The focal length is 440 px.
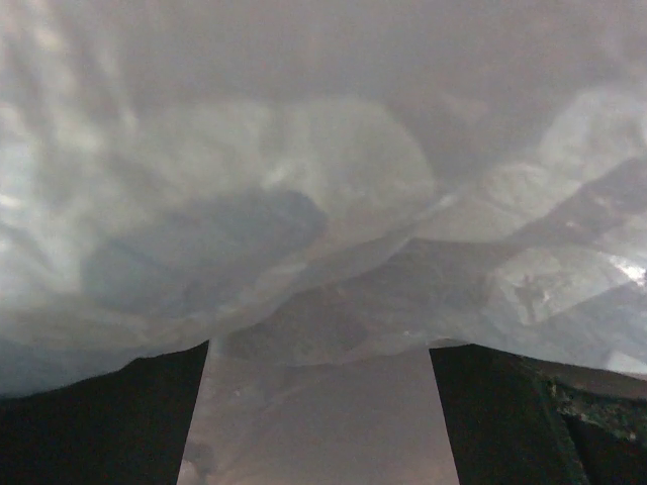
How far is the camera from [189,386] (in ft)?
0.411

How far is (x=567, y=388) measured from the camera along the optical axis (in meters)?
0.069

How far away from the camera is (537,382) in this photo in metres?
0.075

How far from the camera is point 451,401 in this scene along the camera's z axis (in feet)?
0.395

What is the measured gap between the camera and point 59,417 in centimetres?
6.4

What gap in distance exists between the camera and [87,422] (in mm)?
72

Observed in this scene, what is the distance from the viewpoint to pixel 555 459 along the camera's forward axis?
67 mm

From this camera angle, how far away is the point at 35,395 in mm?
64

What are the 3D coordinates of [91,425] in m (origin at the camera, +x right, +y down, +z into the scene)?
(-0.040, 0.031, 0.073)

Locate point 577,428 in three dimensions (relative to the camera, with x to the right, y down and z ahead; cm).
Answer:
(3.6, 2.7, 6.2)

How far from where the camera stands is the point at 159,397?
0.103 m

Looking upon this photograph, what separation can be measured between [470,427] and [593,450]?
0.167 ft

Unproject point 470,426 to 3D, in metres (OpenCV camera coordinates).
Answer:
(0.036, 0.045, 0.106)
